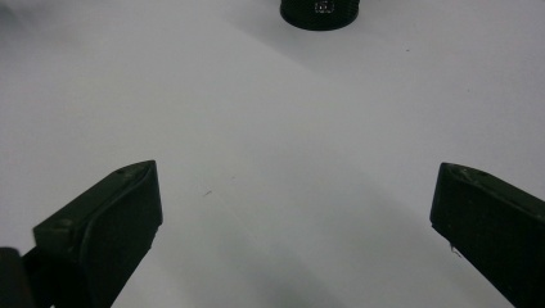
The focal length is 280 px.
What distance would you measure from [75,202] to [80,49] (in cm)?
28.1

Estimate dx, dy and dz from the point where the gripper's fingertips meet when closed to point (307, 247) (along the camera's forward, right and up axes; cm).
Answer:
(4.3, 1.1, -4.6)

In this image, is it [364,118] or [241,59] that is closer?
[364,118]

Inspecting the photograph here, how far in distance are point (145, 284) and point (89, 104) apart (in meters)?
0.160

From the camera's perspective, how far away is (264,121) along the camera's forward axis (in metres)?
0.210

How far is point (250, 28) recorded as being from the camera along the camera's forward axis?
0.284 meters

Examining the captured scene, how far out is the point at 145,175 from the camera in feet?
0.259

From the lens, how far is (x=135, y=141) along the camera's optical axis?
0.669 ft

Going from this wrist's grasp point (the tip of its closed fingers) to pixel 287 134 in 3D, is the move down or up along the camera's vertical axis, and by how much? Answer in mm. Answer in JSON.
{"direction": "up", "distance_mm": 21}

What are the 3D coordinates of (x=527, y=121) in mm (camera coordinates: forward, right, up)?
(201, 185, 23)

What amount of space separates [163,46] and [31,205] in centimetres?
17.4

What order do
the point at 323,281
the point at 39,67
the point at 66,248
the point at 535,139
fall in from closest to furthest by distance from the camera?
the point at 66,248 < the point at 323,281 < the point at 535,139 < the point at 39,67

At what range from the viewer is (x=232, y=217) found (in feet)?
0.549

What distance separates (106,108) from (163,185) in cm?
9.6

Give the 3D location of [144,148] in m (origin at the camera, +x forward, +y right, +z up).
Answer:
(0.200, -0.091, 0.004)

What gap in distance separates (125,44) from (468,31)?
0.335 m

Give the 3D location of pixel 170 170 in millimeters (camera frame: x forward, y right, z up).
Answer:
(189, -69, -11)

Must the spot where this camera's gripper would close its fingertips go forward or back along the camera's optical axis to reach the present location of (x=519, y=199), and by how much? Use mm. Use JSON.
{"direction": "back", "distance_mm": 46}

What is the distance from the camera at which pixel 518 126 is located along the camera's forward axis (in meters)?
0.199

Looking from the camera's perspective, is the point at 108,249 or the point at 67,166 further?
the point at 67,166

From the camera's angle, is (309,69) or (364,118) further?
(309,69)

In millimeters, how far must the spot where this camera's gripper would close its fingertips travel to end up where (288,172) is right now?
72

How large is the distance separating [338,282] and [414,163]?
94mm

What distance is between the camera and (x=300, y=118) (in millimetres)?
210

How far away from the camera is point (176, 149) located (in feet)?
0.651

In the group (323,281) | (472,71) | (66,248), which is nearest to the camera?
(66,248)

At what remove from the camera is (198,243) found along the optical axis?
15.9 centimetres
